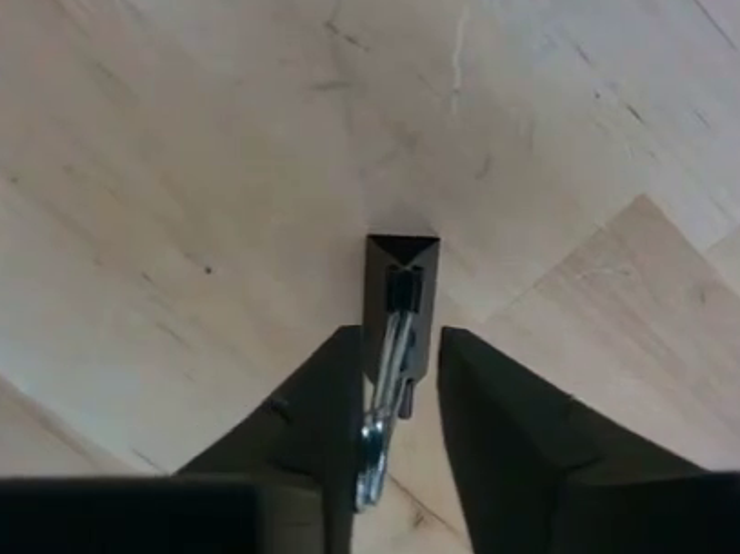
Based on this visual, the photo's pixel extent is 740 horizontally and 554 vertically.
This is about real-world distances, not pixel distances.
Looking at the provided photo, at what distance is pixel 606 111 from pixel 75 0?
4.04 inches

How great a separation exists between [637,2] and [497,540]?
0.308 feet

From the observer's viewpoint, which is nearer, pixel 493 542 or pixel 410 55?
pixel 493 542

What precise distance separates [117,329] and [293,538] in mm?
110

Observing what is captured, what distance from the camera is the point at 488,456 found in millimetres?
82

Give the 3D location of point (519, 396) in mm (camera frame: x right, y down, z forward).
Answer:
(19, 16, 78)

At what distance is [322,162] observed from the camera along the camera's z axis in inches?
4.65

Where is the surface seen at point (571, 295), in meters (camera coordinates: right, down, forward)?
(0.043, 0.004, 0.129)

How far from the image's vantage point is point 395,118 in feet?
0.376

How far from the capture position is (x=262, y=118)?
11.5cm

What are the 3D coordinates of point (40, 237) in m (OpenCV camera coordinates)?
(-0.071, -0.009, 0.126)

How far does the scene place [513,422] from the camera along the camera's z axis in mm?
73

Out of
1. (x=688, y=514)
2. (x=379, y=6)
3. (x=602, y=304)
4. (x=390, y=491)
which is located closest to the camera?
(x=688, y=514)

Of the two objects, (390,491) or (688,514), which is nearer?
(688,514)

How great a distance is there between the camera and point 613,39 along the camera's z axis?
10.8cm

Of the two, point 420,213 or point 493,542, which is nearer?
point 493,542

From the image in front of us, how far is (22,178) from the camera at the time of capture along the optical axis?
0.121 metres

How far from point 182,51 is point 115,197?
34 millimetres

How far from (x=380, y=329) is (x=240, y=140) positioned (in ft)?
0.155

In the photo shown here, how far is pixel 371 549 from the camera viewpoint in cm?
15.9

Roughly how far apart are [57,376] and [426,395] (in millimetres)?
88

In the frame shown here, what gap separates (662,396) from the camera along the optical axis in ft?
0.454

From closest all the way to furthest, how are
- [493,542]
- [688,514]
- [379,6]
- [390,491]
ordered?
[688,514] → [493,542] → [379,6] → [390,491]
